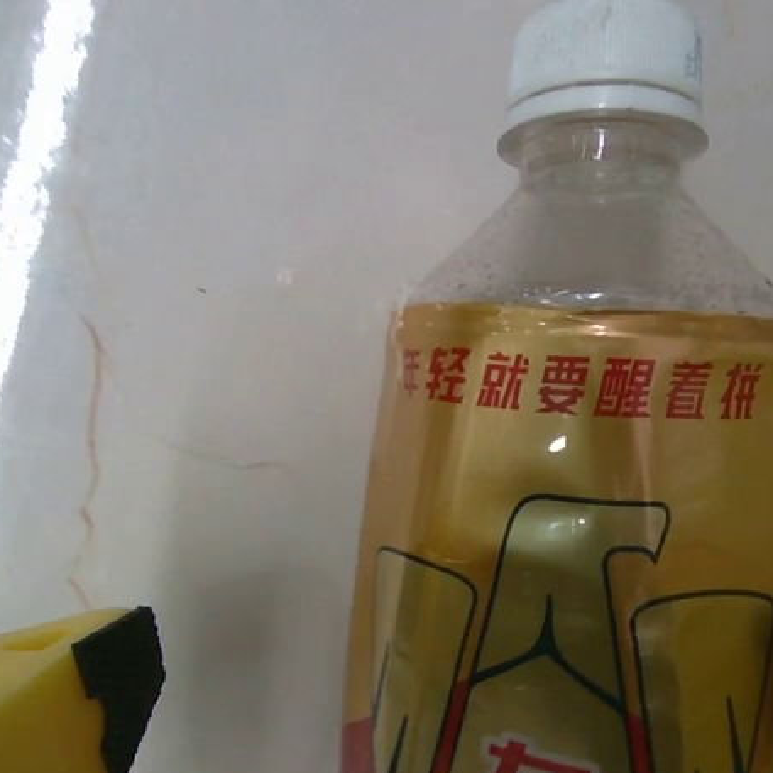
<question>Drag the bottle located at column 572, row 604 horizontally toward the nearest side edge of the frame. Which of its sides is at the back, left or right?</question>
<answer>left</answer>
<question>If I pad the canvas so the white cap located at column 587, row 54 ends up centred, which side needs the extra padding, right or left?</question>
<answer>right</answer>
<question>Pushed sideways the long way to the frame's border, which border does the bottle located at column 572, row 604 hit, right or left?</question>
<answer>left</answer>
